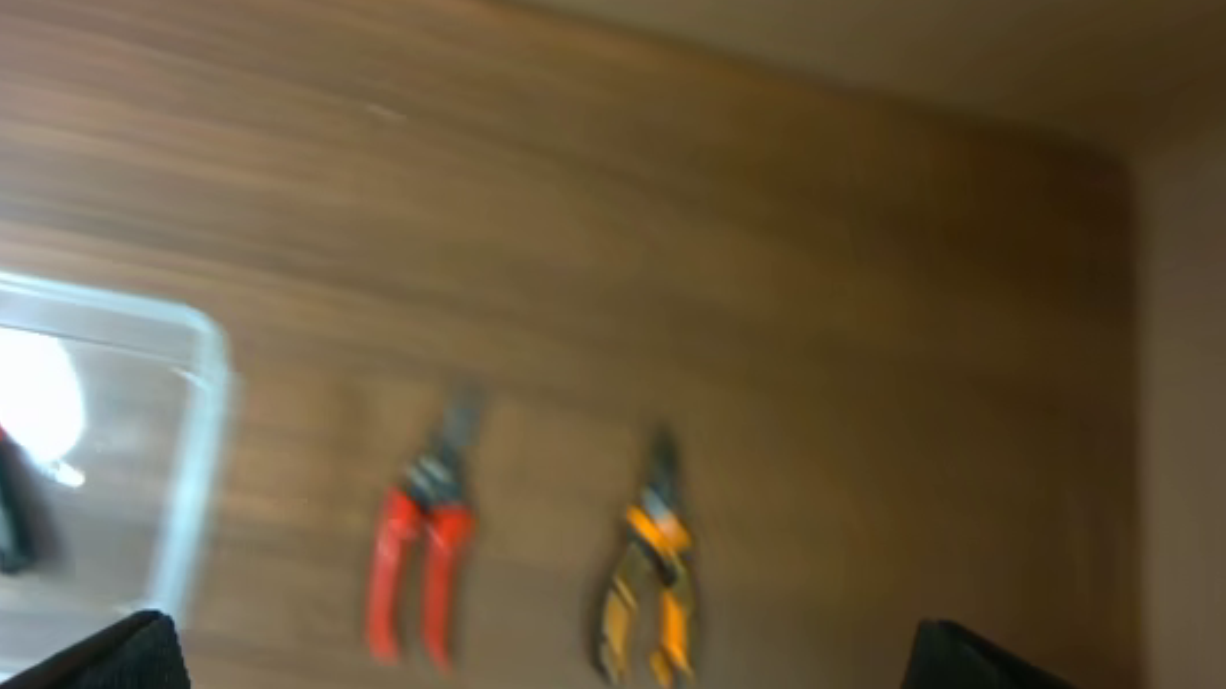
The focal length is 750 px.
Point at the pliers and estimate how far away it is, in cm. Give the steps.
Location: (428, 506)
Edge pixels: (382, 518), (472, 534)
Size in the image = sqrt((472 - 382)^2 + (534 - 518)^2) = 91 px
Physical size: about 5.7 cm
Distance = focal length * physical size / size in the image = 750 * 5.7 / 91 = 47.0 cm
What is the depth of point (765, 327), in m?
0.535
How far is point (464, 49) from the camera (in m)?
0.527
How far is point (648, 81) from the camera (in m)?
0.550
